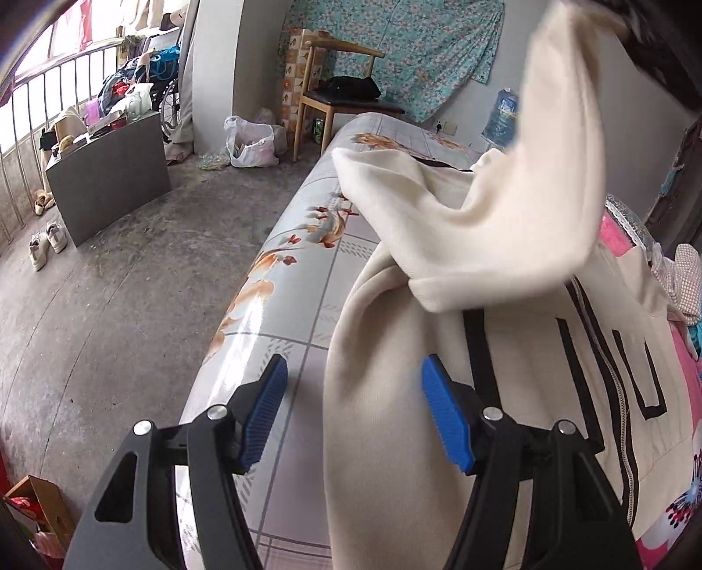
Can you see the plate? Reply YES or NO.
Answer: NO.
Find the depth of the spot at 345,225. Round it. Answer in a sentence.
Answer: That's 21cm.
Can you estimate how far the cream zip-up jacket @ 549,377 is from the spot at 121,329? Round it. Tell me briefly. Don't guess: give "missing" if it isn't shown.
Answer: roughly 91cm
